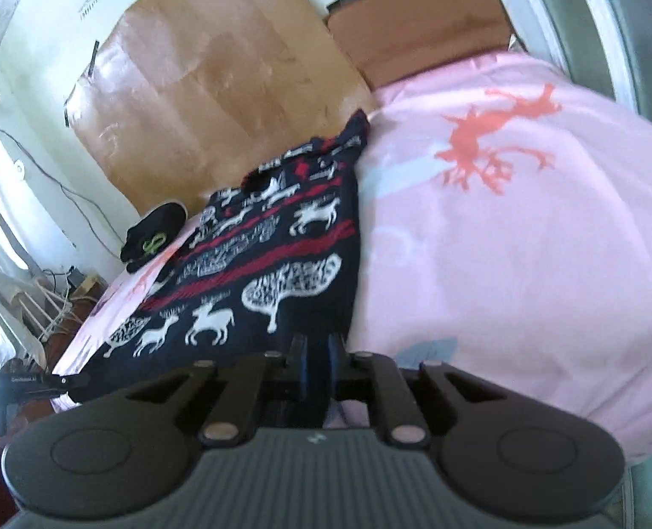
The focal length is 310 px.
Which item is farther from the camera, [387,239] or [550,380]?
[387,239]

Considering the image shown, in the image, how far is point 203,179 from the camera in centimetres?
71.3

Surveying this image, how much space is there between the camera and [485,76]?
1.290ft

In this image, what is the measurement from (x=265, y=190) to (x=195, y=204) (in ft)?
1.320

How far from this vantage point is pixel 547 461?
0.041 m

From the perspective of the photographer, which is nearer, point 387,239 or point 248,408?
point 248,408

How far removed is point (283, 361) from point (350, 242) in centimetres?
14.6

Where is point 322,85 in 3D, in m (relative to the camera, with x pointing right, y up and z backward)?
(-0.006, 0.342, -0.545)

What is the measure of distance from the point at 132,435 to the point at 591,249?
0.638ft

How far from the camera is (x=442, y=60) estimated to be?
0.485 m

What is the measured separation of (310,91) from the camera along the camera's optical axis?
55.7 centimetres

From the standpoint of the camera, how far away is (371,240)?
0.763ft

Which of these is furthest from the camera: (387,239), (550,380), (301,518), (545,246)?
(387,239)

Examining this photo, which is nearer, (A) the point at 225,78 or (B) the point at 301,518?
(B) the point at 301,518

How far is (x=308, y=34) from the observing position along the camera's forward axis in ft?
1.624

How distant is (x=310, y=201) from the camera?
1.086ft

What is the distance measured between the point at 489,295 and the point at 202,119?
2.254ft

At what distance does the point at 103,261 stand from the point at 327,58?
3.457ft

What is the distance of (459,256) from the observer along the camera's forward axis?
175 millimetres

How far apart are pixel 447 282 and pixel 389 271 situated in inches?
1.63

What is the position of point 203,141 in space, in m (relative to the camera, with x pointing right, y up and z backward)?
(-0.275, 0.282, -0.657)

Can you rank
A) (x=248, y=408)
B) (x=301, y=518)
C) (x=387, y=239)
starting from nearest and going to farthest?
(x=301, y=518) < (x=248, y=408) < (x=387, y=239)

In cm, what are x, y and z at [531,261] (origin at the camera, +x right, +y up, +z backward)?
(10.7, 0.2, -14.3)
